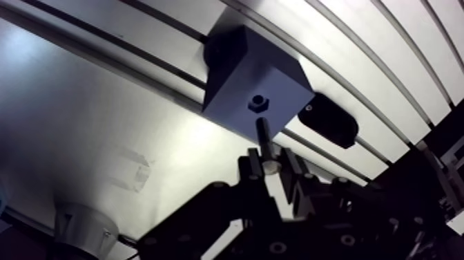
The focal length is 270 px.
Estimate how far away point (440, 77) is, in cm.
27.2
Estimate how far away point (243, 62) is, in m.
0.208
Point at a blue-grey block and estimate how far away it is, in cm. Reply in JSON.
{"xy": [255, 70], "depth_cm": 21.3}
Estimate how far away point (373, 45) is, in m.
0.257
